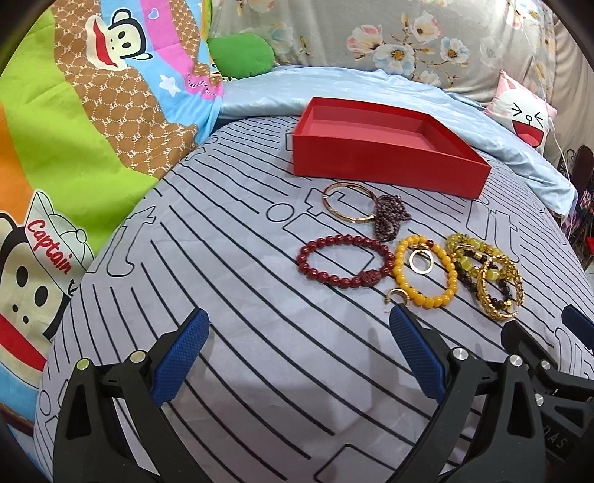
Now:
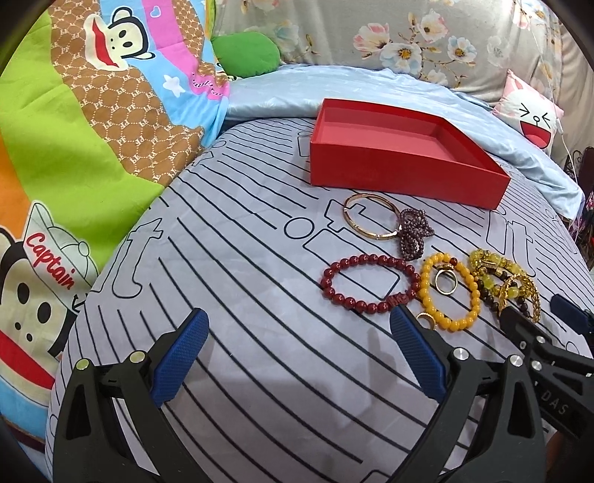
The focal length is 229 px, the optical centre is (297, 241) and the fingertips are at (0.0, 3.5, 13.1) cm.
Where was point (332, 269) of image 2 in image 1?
[308, 247]
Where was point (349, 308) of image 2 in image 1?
[322, 283]
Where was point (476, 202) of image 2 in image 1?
[456, 191]
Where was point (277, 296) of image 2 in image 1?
[256, 271]
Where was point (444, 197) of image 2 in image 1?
[424, 186]
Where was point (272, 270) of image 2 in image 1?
[253, 248]
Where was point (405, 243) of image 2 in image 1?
[381, 225]
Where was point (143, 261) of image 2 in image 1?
[136, 244]
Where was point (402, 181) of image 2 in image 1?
[382, 171]
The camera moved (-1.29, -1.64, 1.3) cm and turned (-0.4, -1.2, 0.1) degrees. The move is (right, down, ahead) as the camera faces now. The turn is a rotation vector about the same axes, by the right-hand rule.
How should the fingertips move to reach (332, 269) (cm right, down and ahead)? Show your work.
In image 1: (308, 247)
Lens distortion: small
Without the rotation = (308, 247) rotated by (0.4, 1.2, -0.1) degrees = (313, 245)
Disparity in y = 245 − 269 = -24 px
Pixels from centre = 245 − 241 = 4 px
Depth = (focal length × move down − pixels from centre × move ahead) / disparity = (229 × (-1.64) − 4 × 1.3) / (-24) = (-375.56 − 5.2) / (-24) = -380.76 / (-24) = 15.9 cm
Right of the camera = (x − centre x) × depth / focal length = (332 − 297) × 15.9 / 229 = 2.4 cm
Down from the camera = (y − centre y) × depth / focal length = (269 − 241) × 15.9 / 229 = 1.9 cm
From the fingertips = (right, down, depth) − fingertips = (2.4, 1.9, 15.9) − (0.0, 3.5, 13.1) = (2.4, -1.6, 2.8) cm
Between the fingers? no
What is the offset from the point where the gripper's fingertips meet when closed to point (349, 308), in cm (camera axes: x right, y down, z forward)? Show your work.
In image 1: (322, 283)
Lens distortion: too large to triangulate
Depth by eye ≈ 14.2 cm
Right of the camera ≈ 3.4 cm
Down from the camera ≈ 4.4 cm
From the fingertips = (right, down, depth) − fingertips = (3.4, 4.4, 14.2) − (0.0, 3.5, 13.1) = (3.4, 0.9, 1.1) cm
Between the fingers? maybe
